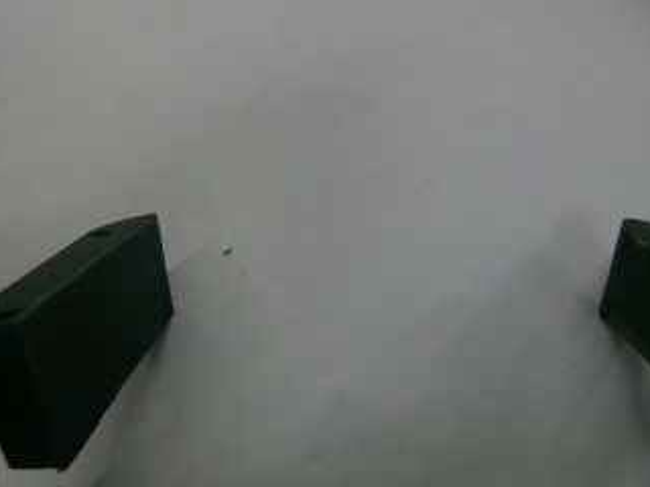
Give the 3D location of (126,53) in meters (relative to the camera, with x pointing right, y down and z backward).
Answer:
(-0.056, -0.054, -0.129)

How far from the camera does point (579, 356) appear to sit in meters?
0.089

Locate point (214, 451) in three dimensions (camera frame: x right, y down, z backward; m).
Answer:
(-0.021, 0.040, -0.086)

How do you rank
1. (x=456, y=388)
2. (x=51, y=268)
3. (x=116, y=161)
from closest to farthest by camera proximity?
(x=51, y=268)
(x=456, y=388)
(x=116, y=161)

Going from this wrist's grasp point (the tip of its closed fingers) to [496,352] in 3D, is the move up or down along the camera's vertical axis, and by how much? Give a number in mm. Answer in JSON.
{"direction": "down", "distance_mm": 21}

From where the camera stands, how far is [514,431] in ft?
0.276

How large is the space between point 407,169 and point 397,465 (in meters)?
0.067

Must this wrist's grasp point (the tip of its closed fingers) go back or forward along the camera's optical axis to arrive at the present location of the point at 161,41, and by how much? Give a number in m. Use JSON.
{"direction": "forward", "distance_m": 0.019}

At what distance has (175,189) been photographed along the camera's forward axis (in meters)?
0.110

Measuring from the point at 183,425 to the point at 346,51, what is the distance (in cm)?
10.4

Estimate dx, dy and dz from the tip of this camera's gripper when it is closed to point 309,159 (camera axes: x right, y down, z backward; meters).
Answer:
(-0.022, -0.023, -0.001)

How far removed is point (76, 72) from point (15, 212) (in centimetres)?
4.4

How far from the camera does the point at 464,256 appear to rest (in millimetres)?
99

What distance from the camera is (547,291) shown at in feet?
0.312

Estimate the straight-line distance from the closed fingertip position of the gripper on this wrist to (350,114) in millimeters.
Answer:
39

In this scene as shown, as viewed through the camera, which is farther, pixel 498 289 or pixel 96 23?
pixel 96 23

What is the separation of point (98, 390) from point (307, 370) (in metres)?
0.038

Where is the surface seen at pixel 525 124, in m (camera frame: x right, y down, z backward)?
(0.053, -0.032, -0.113)

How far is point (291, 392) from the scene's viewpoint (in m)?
0.089

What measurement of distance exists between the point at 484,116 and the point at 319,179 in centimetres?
4.8

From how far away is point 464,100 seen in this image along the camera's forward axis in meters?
0.117

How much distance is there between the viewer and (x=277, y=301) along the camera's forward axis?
0.097m

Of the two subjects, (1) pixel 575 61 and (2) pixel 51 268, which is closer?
(2) pixel 51 268

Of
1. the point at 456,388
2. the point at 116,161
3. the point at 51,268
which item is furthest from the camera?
the point at 116,161

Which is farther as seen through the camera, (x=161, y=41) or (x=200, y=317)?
(x=161, y=41)

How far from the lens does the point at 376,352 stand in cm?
9.2

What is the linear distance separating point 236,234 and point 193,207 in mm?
13
